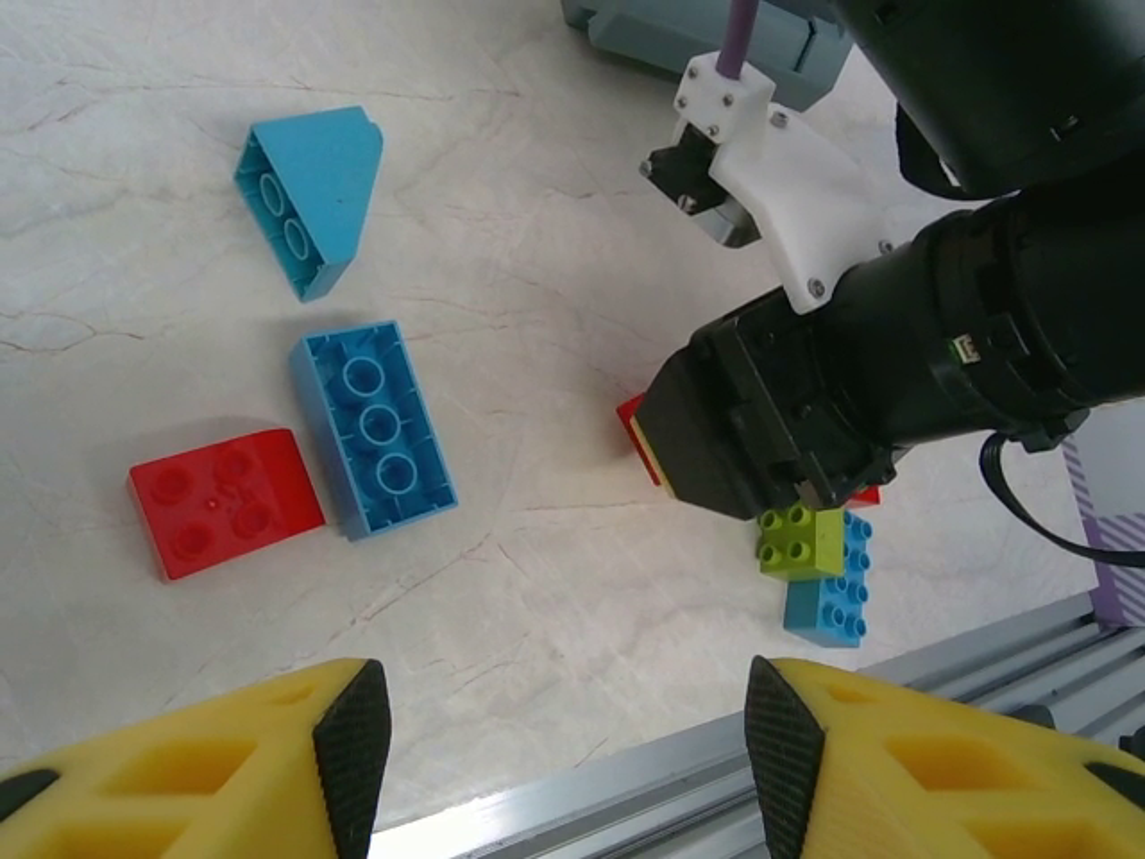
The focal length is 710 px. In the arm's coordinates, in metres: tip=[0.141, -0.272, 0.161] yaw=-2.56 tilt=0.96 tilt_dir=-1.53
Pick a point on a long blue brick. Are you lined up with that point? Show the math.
Long blue brick: pixel (825, 609)
Going straight down, the gripper lands at: (274, 681)
Error right in the image ~ 0.230 m
Error up in the image ~ 0.027 m
Image right, in the arm's axes = (cos(yaw), sin(yaw)) = (cos(-2.56), sin(-2.56)) = (-0.836, -0.549)
Image up, in the arm's axes = (-sin(yaw), cos(yaw)) = (0.549, -0.836)
Move = error right * image right + error up * image up = 0.230 * (-0.836, -0.549) + 0.027 * (0.549, -0.836) = (-0.177, -0.149) m
Target = tip + move = (0.141, -0.272) + (-0.177, -0.149) = (-0.036, -0.421) m
Distance to move = sqrt((-0.177)**2 + (-0.149)**2) = 0.231 m
Lined up (within 0.02 m)? 0.231 >= 0.02, so no
